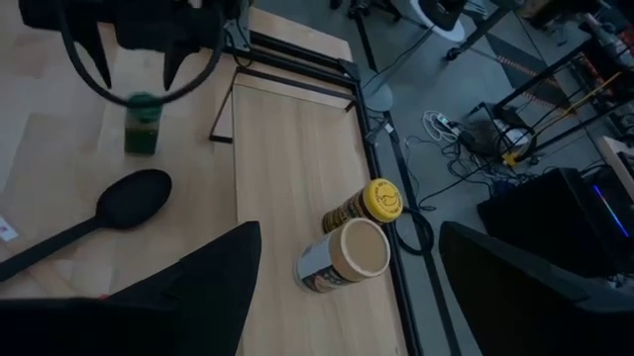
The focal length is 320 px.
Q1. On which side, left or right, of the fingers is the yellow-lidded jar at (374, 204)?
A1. right

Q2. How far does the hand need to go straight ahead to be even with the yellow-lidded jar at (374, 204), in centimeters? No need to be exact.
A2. about 23cm

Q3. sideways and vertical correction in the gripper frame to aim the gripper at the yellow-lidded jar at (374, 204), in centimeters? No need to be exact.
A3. right by 5cm and down by 9cm

